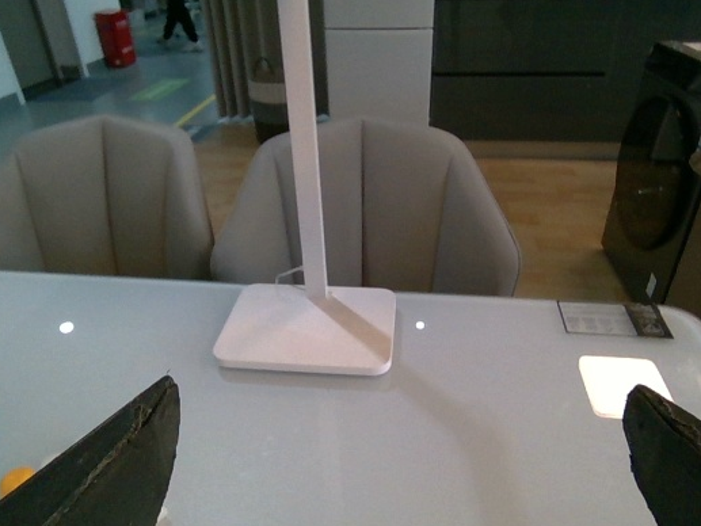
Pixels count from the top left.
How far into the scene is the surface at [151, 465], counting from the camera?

0.086 m.

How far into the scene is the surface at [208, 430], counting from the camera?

0.585 m.

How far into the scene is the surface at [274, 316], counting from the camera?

0.725 m.

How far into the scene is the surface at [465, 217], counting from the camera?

0.913 m.

